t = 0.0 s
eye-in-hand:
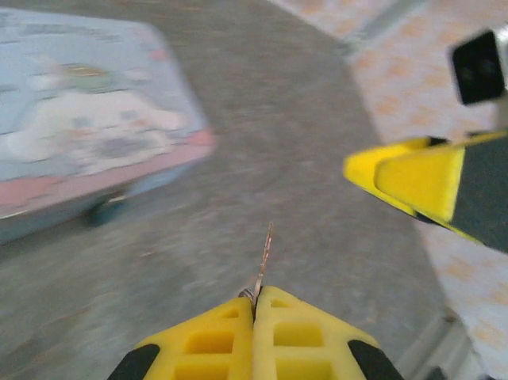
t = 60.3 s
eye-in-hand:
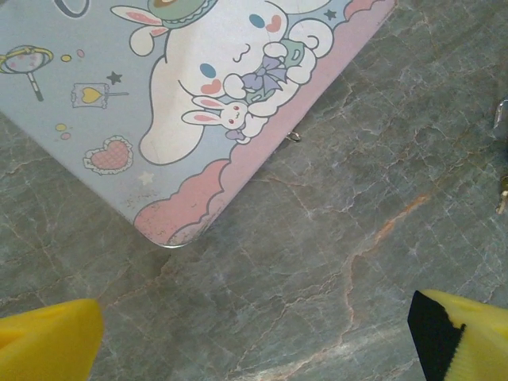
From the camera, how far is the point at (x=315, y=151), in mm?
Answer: about 220 millimeters
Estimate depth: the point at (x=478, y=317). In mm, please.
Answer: about 71 millimeters
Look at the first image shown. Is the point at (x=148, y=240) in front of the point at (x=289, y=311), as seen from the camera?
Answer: no
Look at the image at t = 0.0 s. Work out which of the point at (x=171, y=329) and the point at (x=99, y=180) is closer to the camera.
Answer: the point at (x=171, y=329)
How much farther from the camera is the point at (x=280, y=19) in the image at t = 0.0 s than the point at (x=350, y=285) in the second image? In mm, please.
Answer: 426 millimeters
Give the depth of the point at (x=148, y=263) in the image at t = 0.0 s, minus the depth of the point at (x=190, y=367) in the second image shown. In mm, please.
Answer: 80 millimeters
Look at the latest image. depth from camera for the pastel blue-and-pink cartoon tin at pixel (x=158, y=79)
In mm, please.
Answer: about 137 millimeters
